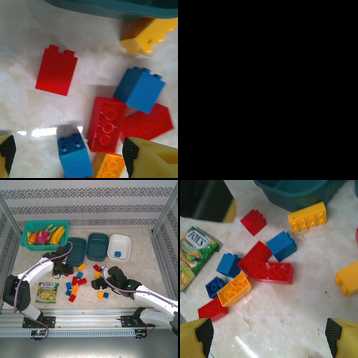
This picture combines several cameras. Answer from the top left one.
Input: Sideways distance, fingertips to the teal tub at <115, 7>, in cm?
Output: Looks like 3.0 cm right.
Input: In the direction the fingers point, how far is the teal tub at <115, 7> ahead of the jaws, in cm?
Output: Approximately 4.2 cm.
Input: Shift the hand to face the red brick at <56, 70>: how much over and up or down, in cm?
Output: Correction is 1.2 cm left and 2.9 cm up.
Input: from the fingertips, is the blue brick at <74, 157> under 13 cm away
Reply YES or NO.
Output: YES.
Input: remaining fingertip advance to the red brick at <56, 70>, in cm?
Output: Approximately 6.0 cm.
